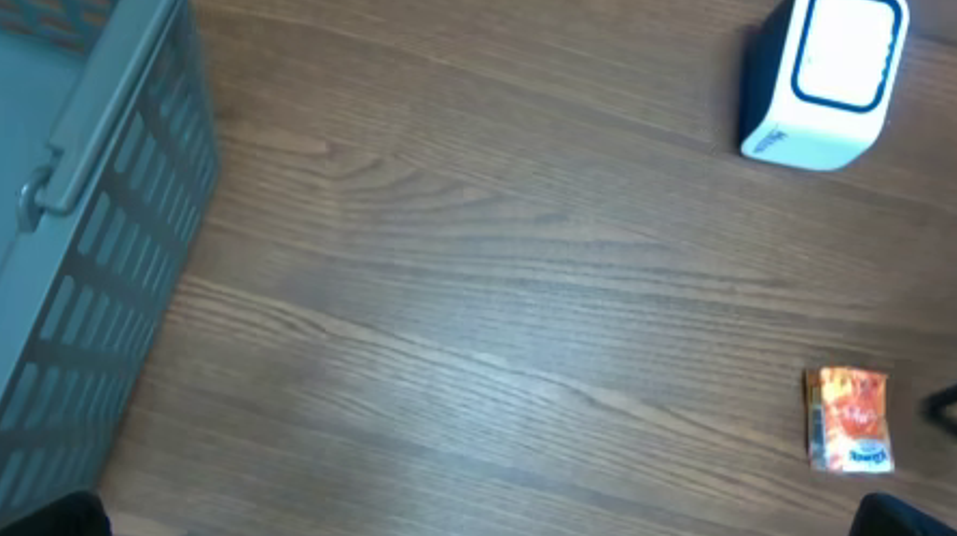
[request] What would you say the width of the small orange packet near (843, 390) is? Tell me briefly.
[reply] To fit around the small orange packet near (843, 390), the fingers should spread 5.4 cm.
